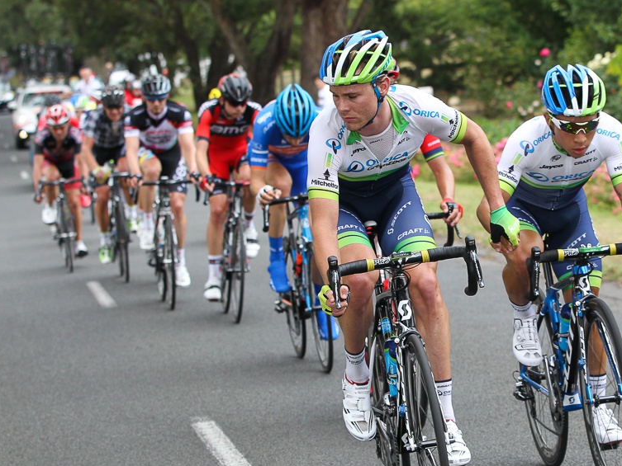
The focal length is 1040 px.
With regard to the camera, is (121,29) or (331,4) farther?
(121,29)

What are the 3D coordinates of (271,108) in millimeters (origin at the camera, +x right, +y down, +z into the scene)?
(-311, -980, 8189)

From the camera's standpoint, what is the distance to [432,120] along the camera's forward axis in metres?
5.17

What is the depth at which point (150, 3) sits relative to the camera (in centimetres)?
4497

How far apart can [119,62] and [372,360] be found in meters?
54.7

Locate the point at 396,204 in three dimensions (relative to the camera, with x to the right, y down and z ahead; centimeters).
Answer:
(45, -15, 553)

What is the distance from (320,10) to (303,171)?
1843cm

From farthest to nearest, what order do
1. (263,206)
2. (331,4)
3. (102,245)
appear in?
(331,4)
(102,245)
(263,206)

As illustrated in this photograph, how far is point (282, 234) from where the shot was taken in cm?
912

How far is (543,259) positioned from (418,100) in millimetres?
1007

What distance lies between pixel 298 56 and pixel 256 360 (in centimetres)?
3669

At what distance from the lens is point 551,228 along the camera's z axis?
5.84 m

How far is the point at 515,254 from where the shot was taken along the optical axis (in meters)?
5.68

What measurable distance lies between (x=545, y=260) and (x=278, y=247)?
157 inches

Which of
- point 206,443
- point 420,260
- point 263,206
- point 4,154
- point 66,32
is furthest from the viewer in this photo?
point 66,32

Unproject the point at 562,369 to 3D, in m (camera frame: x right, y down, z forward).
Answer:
(1.30, 0.70, 5.34)

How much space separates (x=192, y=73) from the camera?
4410cm

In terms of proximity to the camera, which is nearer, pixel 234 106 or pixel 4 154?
pixel 234 106

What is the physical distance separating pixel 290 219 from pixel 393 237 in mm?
3022

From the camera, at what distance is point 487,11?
34.6 metres

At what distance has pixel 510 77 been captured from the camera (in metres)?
35.0

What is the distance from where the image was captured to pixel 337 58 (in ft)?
15.7

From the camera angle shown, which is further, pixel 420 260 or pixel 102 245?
pixel 102 245
